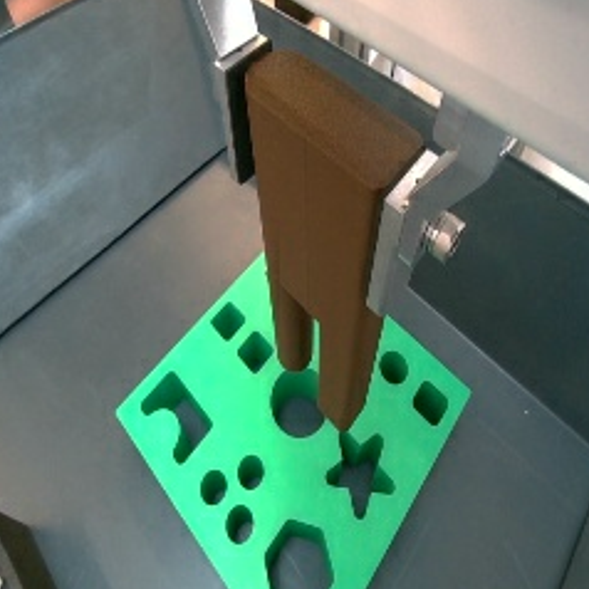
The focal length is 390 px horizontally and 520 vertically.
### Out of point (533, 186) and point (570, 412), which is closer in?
Going with point (533, 186).

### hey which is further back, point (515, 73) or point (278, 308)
Point (278, 308), by depth.

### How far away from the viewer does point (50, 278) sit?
46.2 centimetres from the camera.

